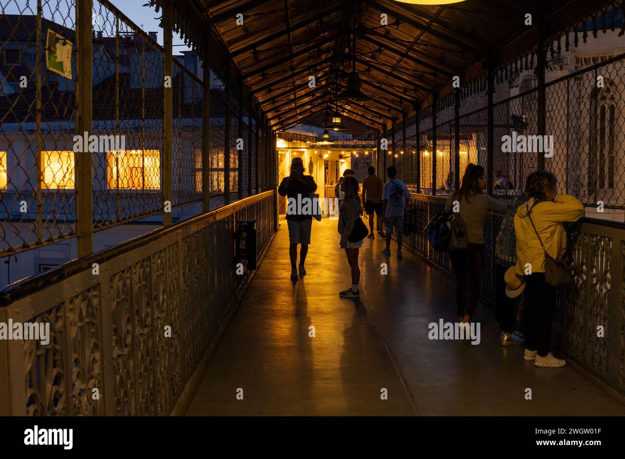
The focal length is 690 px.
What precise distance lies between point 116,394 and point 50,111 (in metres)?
5.30

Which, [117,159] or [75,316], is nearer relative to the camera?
[75,316]

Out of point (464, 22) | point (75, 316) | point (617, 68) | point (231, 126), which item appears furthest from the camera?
point (617, 68)

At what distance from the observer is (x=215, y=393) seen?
4805mm

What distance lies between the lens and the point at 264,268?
1163 centimetres

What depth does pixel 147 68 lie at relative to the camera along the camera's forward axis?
198 inches

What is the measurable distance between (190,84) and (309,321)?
8.88 feet

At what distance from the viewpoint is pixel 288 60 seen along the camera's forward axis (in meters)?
11.8

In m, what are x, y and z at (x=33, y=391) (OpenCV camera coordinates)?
(-0.86, 0.50, 2.13)

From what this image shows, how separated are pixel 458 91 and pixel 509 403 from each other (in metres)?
7.24

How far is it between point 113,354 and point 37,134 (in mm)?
1020

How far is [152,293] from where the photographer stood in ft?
12.5

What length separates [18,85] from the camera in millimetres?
2297

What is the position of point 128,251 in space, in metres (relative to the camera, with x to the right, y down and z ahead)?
(-0.89, 0.11, 3.33)

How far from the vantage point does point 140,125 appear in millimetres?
4922

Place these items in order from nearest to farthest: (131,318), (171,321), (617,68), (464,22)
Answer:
(131,318) → (171,321) → (464,22) → (617,68)

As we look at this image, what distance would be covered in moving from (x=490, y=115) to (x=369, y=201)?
22.6ft

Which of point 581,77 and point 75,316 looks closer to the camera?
point 75,316

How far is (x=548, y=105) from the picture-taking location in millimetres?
13695

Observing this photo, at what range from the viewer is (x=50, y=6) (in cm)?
259

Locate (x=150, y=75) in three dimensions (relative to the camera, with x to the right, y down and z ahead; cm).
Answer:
(-119, -113, 505)

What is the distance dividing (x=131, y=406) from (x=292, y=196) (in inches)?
268
